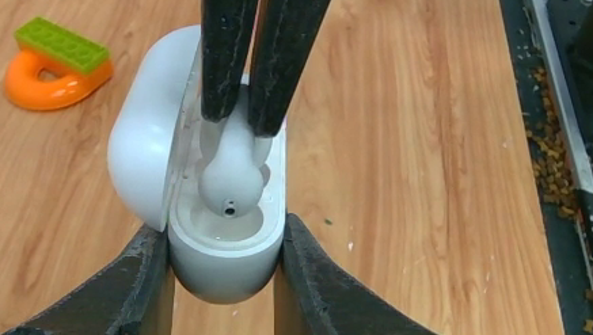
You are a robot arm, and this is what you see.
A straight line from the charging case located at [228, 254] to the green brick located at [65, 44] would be 47.0 cm long.
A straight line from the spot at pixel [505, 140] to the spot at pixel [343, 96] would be 13.8 cm long.
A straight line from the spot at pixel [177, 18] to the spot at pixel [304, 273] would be 53.5 cm long.
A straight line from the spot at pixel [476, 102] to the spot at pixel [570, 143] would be 8.0 cm long.
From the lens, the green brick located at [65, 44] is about 51.6 cm away.
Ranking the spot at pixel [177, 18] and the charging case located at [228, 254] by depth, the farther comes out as the spot at pixel [177, 18].
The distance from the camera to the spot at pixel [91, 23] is 58.7 cm.
